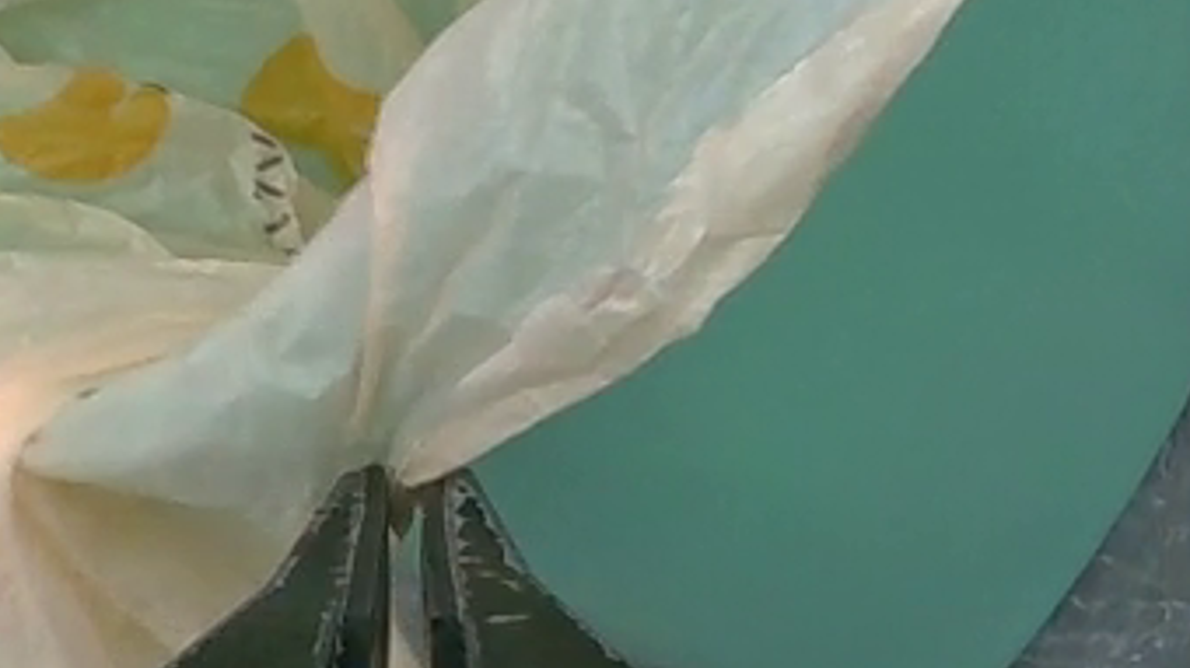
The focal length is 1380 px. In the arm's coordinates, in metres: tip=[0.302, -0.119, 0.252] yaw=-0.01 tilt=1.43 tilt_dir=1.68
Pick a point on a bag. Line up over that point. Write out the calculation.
Bag: pixel (47, 201)
Going straight down, the gripper lands at: (407, 501)
Gap right in the picture ≈ -0.103 m
Gap up in the picture ≈ 0.092 m
Picture right, in the arm's axes = (cos(yaw), sin(yaw)) = (cos(-0.01), sin(-0.01)) = (1.000, -0.010)
Picture up, in the arm's axes = (-sin(yaw), cos(yaw)) = (0.010, 1.000)
Move = gap right × picture right + gap up × picture up = -0.103 × (1.000, -0.010) + 0.092 × (0.010, 1.000) = (-0.102, 0.093) m
Target = tip + move = (0.302, -0.119) + (-0.102, 0.093) = (0.200, -0.026) m
Length of the move = √((-0.102)² + 0.093²) = 0.138 m
Lined up before moving (within 0.02 m)? 0.138 ≥ 0.02, so no
